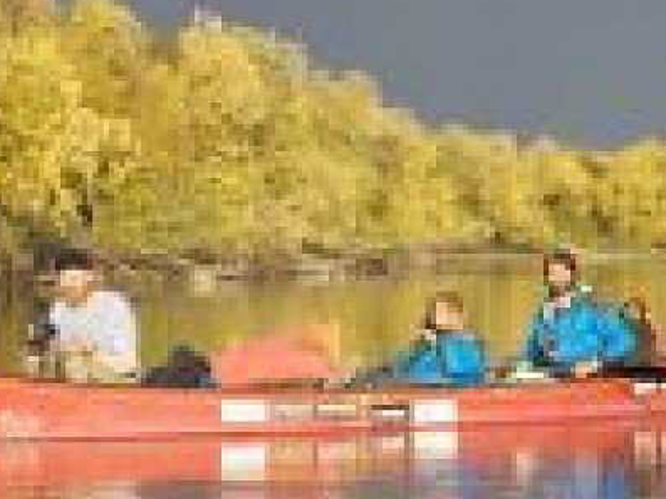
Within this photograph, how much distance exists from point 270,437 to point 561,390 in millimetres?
3706

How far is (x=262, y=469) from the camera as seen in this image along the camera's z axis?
28720 mm

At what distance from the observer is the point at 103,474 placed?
28.1 meters

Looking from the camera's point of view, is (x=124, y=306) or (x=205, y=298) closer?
(x=124, y=306)

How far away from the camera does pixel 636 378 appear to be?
113 feet

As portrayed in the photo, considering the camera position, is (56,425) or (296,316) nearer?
(56,425)

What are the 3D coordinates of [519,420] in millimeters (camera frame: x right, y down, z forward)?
(2088, 1920, 33262)

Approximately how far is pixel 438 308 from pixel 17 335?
853 inches

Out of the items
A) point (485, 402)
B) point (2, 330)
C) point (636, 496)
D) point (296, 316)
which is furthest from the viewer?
point (296, 316)

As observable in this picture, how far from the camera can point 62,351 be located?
3076 centimetres

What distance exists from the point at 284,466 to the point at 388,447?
220cm

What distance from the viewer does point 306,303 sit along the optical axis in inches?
2965

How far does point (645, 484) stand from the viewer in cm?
2814

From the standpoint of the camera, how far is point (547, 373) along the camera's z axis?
34.1 meters

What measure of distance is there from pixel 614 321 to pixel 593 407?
43.4 inches

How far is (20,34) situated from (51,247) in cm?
608

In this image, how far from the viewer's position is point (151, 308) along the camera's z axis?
67.9m

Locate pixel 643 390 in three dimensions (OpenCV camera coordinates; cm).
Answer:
(360, 164, 3447)

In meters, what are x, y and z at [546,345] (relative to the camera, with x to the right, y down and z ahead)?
(2.47, 1.11, 34.42)

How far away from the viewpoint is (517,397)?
32944mm

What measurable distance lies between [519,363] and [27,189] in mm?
36694

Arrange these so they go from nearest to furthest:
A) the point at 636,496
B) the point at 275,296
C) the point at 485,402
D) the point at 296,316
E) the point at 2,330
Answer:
the point at 636,496
the point at 485,402
the point at 2,330
the point at 296,316
the point at 275,296

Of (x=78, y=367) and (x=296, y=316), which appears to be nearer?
(x=78, y=367)
